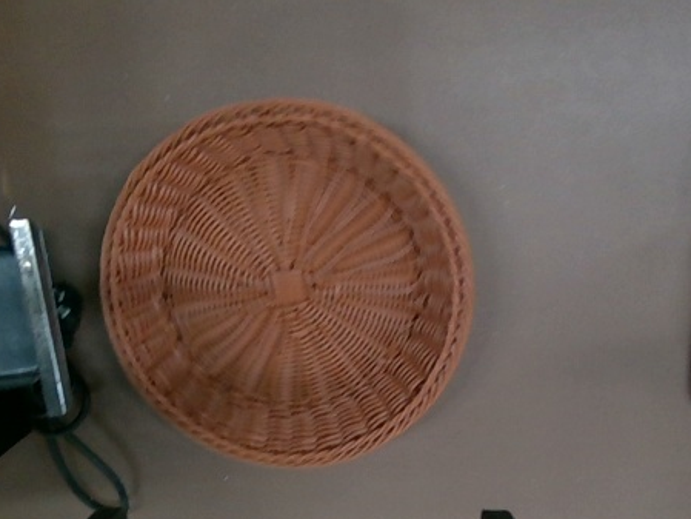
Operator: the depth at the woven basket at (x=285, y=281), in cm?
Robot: 51.1 cm or so.
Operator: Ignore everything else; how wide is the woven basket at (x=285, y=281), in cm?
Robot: I'd estimate 29.1 cm.
